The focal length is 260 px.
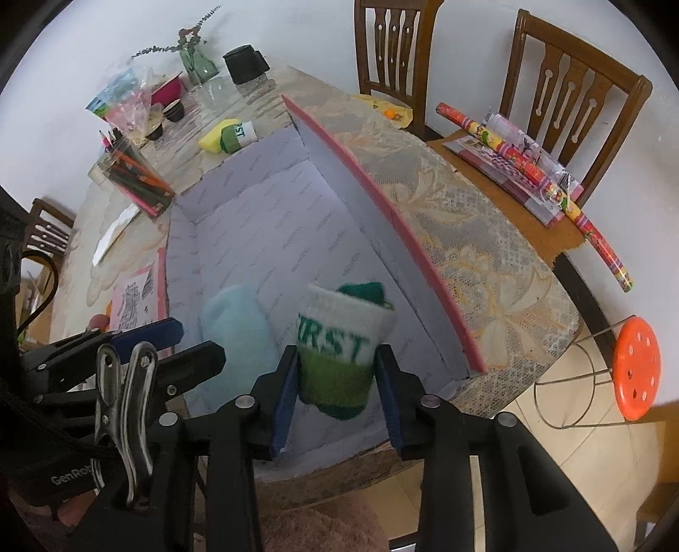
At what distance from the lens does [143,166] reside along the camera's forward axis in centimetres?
25.9

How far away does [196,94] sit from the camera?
618 mm

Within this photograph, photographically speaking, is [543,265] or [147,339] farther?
[543,265]

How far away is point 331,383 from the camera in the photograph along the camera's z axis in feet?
0.350

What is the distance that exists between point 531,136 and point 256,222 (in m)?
0.784

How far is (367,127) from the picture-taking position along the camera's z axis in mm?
296

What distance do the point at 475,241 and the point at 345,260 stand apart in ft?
0.373

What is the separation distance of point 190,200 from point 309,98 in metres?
0.288

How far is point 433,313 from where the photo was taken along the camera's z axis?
128 millimetres

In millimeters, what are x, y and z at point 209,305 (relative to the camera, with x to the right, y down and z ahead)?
(-108, 17, 196)

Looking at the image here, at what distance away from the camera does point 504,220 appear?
203mm

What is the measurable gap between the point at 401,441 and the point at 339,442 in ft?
0.318

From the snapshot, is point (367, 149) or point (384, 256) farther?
point (367, 149)

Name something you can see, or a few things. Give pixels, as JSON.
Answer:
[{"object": "beige lace cloth", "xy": [479, 237]}]

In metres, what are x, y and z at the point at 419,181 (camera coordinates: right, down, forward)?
(0.079, -0.103, 0.239)

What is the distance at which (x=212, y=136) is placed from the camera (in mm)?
339

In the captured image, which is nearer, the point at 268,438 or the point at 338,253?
the point at 268,438

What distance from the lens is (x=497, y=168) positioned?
1.814ft
